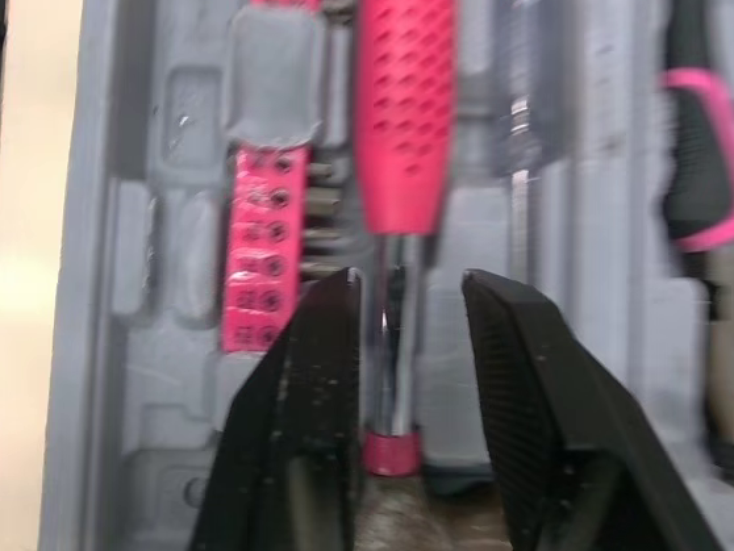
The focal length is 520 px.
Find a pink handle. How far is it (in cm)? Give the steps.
Pixel: (407, 42)
Opposite edges: (360, 78), (453, 80)
Apparent span = √((453 - 360)² + (80 - 78)²) = 93 px
Actual span ≈ 2.1 cm
Depth = focal length · actual span / apparent span = 520 · 2.1 / 93 = 11.7 cm
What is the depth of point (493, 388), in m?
0.083
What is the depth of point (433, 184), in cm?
11.5
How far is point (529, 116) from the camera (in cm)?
12.4
